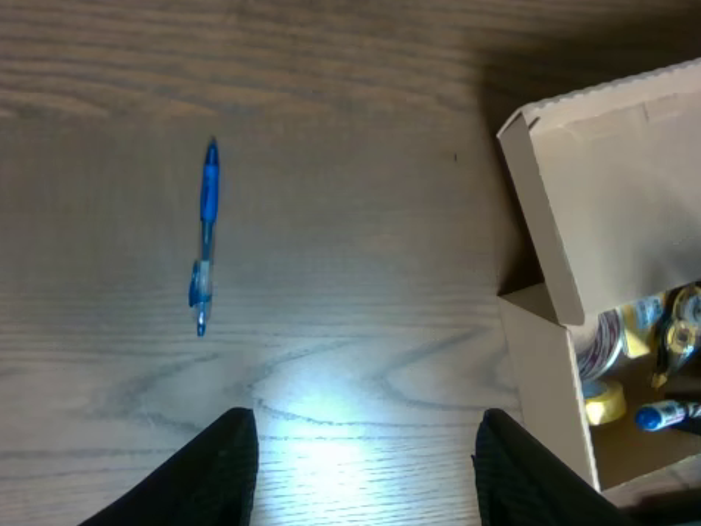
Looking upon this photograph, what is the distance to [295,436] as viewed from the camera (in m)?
0.396

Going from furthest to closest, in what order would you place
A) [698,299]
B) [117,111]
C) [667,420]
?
[698,299] > [117,111] > [667,420]

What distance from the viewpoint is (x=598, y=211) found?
1.045ft

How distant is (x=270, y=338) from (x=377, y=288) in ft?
0.310

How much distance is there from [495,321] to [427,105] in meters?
0.190

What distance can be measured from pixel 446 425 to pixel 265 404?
15.8cm

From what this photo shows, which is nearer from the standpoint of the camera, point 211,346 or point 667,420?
point 667,420

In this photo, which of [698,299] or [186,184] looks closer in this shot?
[186,184]

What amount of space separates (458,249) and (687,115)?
0.612 ft

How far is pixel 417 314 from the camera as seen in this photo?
398 millimetres

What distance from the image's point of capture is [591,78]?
39.3 cm

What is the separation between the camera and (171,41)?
33.9 centimetres

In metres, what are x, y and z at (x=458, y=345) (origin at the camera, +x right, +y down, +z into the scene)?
(0.093, 0.071, 0.408)

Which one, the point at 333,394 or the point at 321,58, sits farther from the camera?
the point at 333,394

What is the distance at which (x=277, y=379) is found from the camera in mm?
387

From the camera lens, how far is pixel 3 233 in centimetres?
34.0

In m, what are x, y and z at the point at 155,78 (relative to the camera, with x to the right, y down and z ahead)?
(-0.138, -0.130, 0.341)

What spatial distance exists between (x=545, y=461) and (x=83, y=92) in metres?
0.372

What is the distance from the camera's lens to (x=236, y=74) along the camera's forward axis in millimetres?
349

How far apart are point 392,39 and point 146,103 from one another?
7.37 inches

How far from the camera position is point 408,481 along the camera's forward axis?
1.376 ft

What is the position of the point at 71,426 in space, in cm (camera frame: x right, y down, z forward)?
(-21.3, 12.5, 36.7)

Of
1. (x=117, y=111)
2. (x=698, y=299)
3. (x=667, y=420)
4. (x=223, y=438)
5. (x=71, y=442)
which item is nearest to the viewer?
(x=223, y=438)
